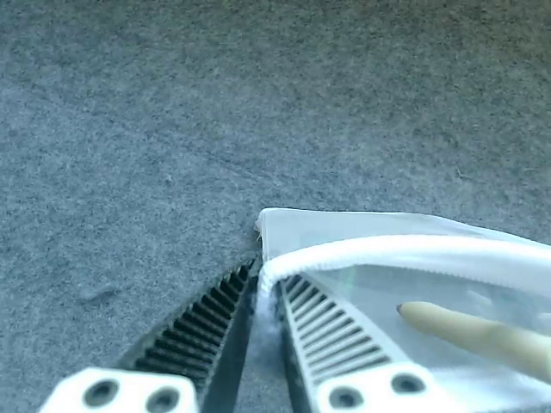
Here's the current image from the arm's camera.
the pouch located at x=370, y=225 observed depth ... 30 centimeters.
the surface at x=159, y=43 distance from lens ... 38 centimeters.
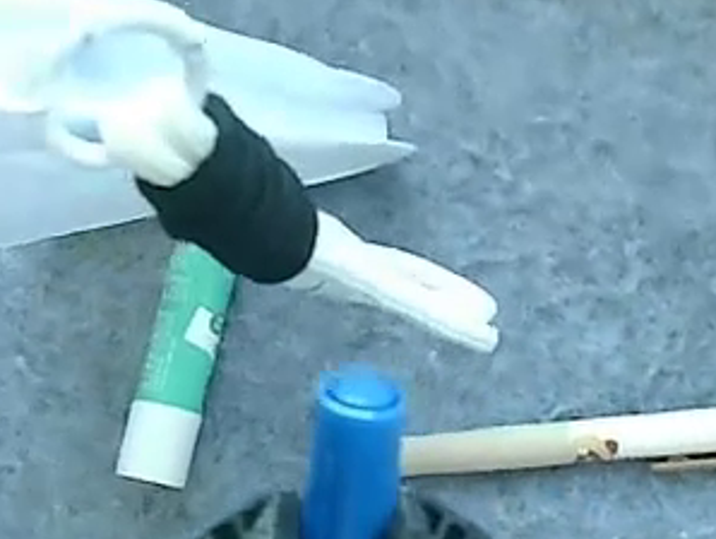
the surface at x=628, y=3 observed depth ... 31 centimeters.
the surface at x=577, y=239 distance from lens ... 30 centimeters.
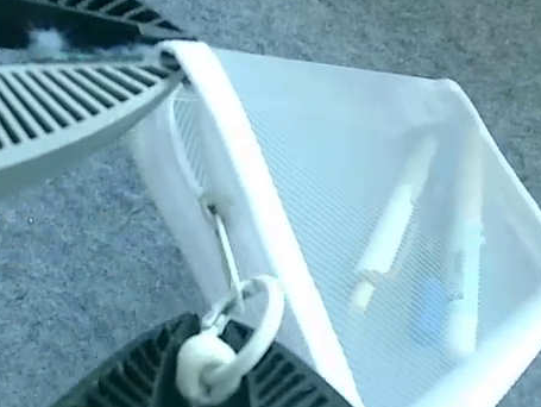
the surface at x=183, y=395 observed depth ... 10 centimeters.
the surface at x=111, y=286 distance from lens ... 25 centimeters.
